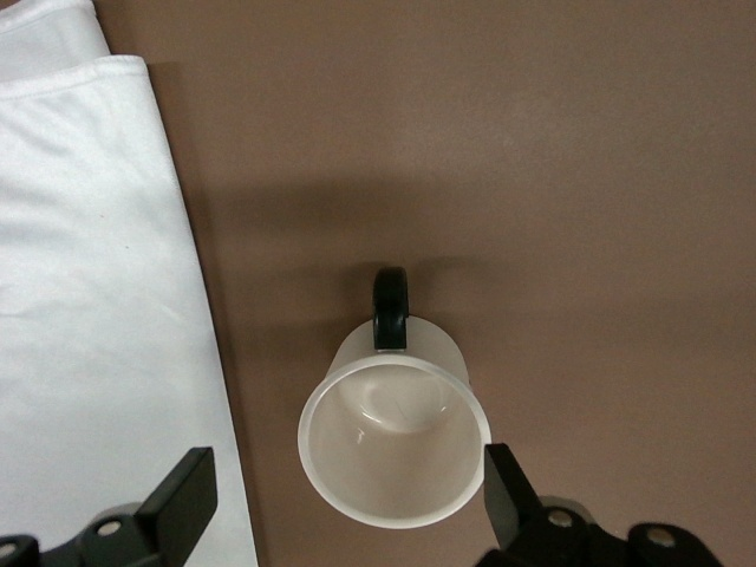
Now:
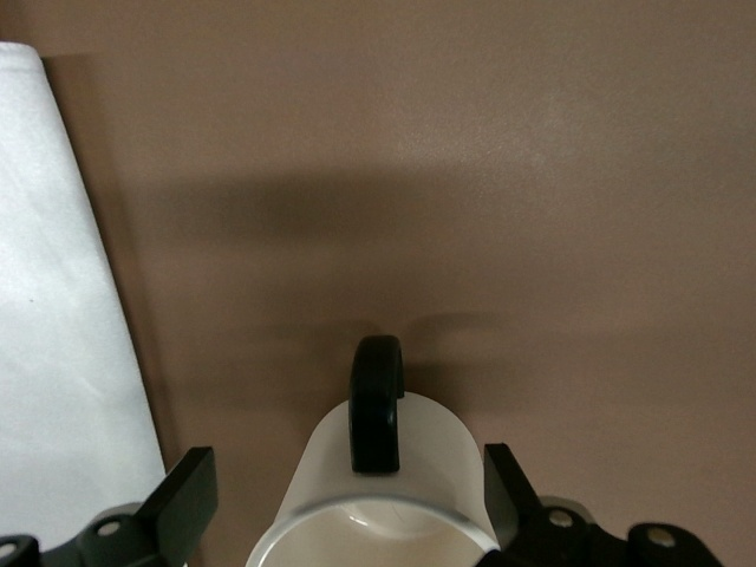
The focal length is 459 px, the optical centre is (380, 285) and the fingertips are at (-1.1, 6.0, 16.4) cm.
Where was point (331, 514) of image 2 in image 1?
[351, 412]
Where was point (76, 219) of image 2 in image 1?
[168, 182]
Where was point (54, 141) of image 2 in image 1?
[156, 126]
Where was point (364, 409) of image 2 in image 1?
[382, 312]
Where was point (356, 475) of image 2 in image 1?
[376, 352]
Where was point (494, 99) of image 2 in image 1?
[476, 97]
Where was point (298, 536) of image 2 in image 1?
[330, 410]
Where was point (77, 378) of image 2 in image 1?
[161, 307]
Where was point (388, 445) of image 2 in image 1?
[399, 331]
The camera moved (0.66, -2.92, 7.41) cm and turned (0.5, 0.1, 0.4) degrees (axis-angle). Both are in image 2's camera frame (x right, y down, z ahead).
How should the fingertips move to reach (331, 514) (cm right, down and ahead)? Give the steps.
In image 1: (351, 412)
Lens distortion: small
Corrected for the turn = (351, 412) rotated by (-0.5, -0.1, -0.4) degrees = (351, 417)
Shift in y = 417 - 514 = -97 px
Pixels from centre = 417 - 285 = 132 px
Depth = (focal length × move down - pixels from centre × move ahead) / shift = (459 × (-2.92) - 132 × 7.41) / (-97) = (-1340.28 - 978.12) / (-97) = -2318.4 / (-97) = 23.9 cm
Right of the camera = (x - centre x) × depth / focal length = (331 - 380) × 23.9 / 459 = -2.6 cm
Down from the camera = (y - centre y) × depth / focal length = (514 - 285) × 23.9 / 459 = 11.9 cm
From the fingertips = (right, down, depth) - fingertips = (-2.6, 11.9, 23.9) - (-1.1, 6.0, 16.4) = (-1.5, 5.9, 7.5) cm
Between the fingers? no
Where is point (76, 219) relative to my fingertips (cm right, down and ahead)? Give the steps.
In image 1: (168, 182)
Lens distortion: small
Corrected for the turn = (168, 182) rotated by (-0.5, -0.1, -0.4) degrees = (167, 188)
Shift in x = 167 - 76 = 91 px
Pixels from centre = 167 - 380 = -213 px
Depth = (focal length × move right - pixels from centre × move ahead) / shift = (459 × 0.66 - (-213) × 7.41) / 91 = (302.94 - (-1578.33)) / 91 = 1881.27 / 91 = 20.7 cm
Right of the camera ≈ -13.9 cm
Down from the camera ≈ -3.0 cm
From the fingertips = (right, down, depth) - fingertips = (-13.9, -3.0, 20.7) - (-1.1, 6.0, 16.4) = (-12.8, -9.0, 4.3) cm
Between the fingers? no
